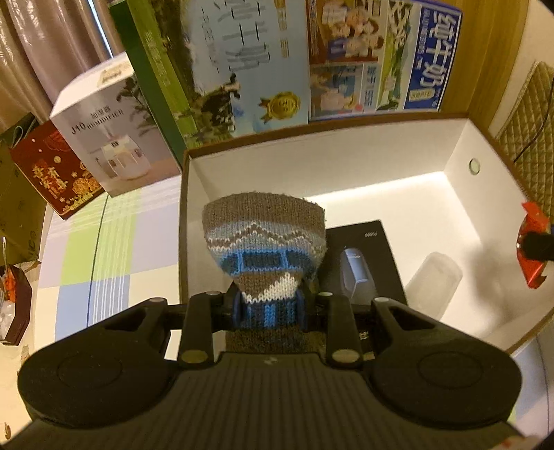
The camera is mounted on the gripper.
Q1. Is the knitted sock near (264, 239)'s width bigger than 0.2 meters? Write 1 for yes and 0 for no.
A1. 0

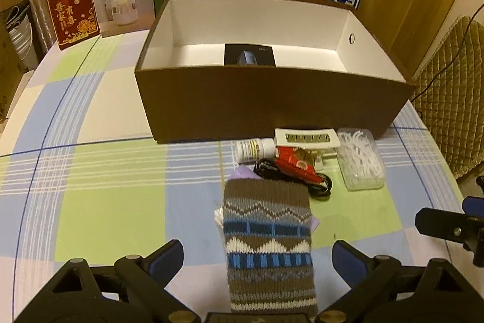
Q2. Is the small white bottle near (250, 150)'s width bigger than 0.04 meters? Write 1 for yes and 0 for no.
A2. 0

